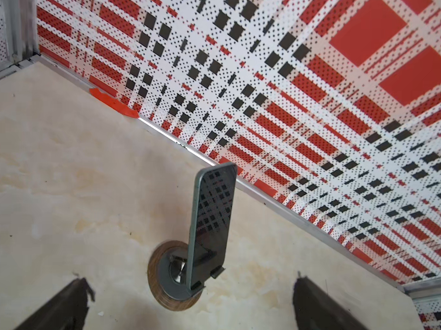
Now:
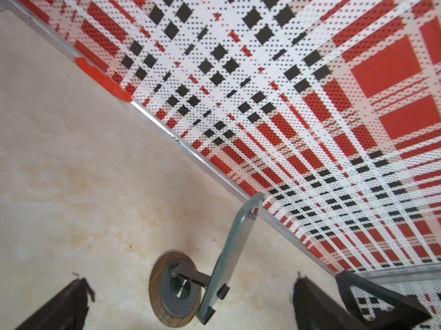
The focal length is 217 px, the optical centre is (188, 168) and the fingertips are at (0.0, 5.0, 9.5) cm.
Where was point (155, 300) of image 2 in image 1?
[152, 281]
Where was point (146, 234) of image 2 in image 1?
[146, 224]
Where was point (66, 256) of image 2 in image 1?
[71, 238]
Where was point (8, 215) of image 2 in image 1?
[27, 204]
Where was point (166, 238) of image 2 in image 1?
[167, 228]
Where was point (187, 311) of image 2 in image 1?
[186, 296]
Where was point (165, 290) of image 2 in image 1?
[163, 273]
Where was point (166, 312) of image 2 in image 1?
[163, 294]
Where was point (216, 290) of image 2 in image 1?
[197, 262]
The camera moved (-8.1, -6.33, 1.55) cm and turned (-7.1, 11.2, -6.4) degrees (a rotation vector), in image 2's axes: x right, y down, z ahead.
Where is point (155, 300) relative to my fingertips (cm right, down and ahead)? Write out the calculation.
Same point in image 1: (152, 281)
Lens distortion: small
Corrected for the turn = (152, 281) rotated by (7.1, -11.2, 6.4) degrees = (98, 247)
Parallax in x = 98 - 155 = -57 px
Pixels from centre = 98 - 188 = -90 px
Depth = (focal length * move right - pixels from centre * move ahead) / parallax = (217 * (-8.1) - (-90) * 1.55) / (-57) = (-1757.7 - (-139.5)) / (-57) = -1618.2 / (-57) = 28.4 cm
Right of the camera ≈ -4.4 cm
Down from the camera ≈ 16.3 cm
From the fingertips = (right, down, depth) - fingertips = (-4.4, 16.3, 28.4) - (0.0, 5.0, 9.5) = (-4.4, 11.3, 18.9) cm
Is that point where the fingertips would close? no
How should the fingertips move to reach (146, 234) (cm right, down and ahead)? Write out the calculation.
Same point in image 1: (146, 224)
Lens distortion: small
Corrected for the turn = (146, 224) rotated by (7.1, -11.2, 6.4) degrees = (96, 191)
Parallax in x = 96 - 146 = -50 px
Pixels from centre = 96 - 188 = -92 px
Depth = (focal length * move right - pixels from centre * move ahead) / parallax = (217 * (-8.1) - (-92) * 1.55) / (-50) = (-1757.7 - (-142.6)) / (-50) = -1615.1 / (-50) = 32.3 cm
Right of the camera ≈ -6.4 cm
Down from the camera ≈ 9.4 cm
From the fingertips = (right, down, depth) - fingertips = (-6.4, 9.4, 32.3) - (0.0, 5.0, 9.5) = (-6.4, 4.4, 22.8) cm
Is that point where the fingertips would close? no
